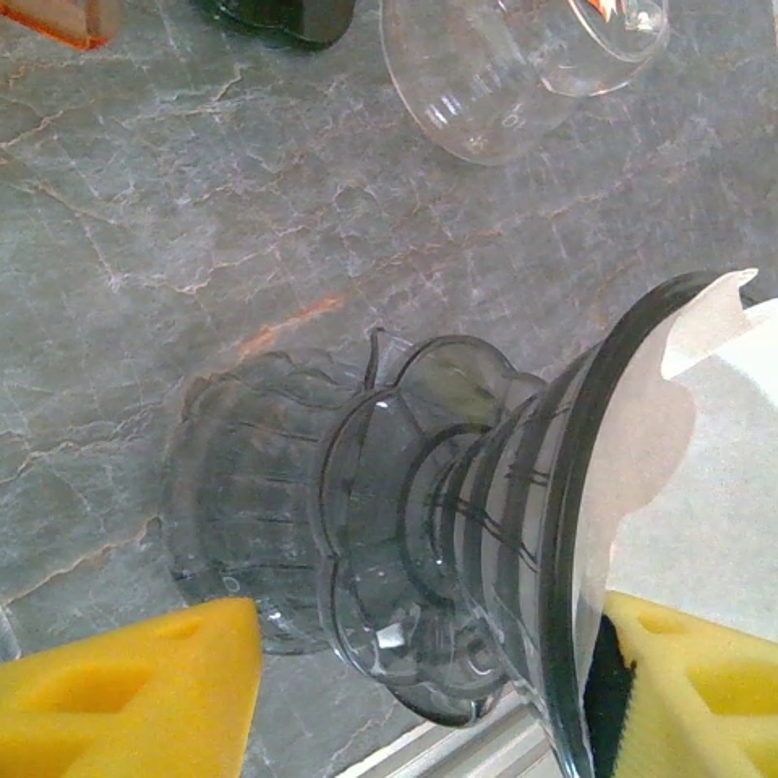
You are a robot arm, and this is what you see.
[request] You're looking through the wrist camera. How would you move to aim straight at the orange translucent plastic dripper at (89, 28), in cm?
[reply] That's 8.8 centimeters to the left and 8.6 centimeters up.
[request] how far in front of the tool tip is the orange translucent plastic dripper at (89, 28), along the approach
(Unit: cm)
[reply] Estimated 12.2 centimeters.
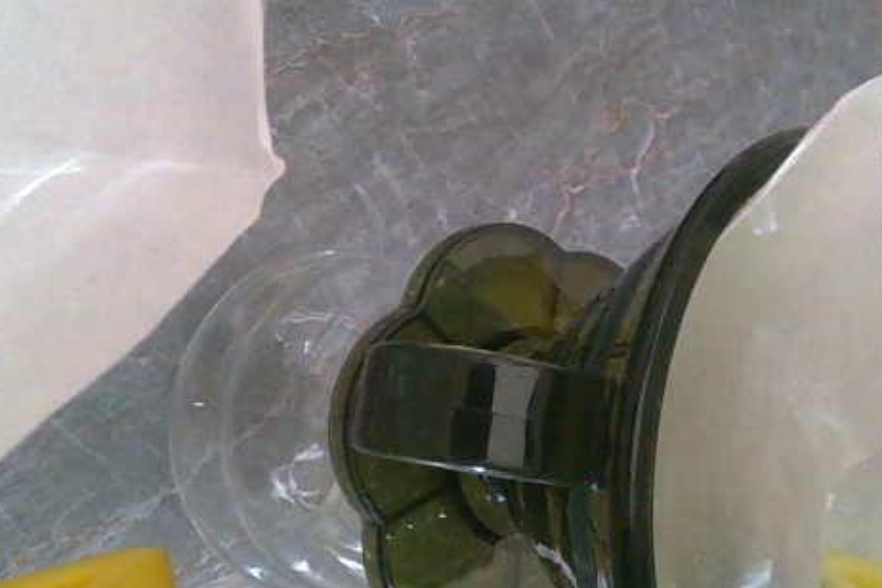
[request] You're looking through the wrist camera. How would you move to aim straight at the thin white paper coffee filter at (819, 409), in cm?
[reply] That's 4.0 centimeters to the right and 2.5 centimeters up.
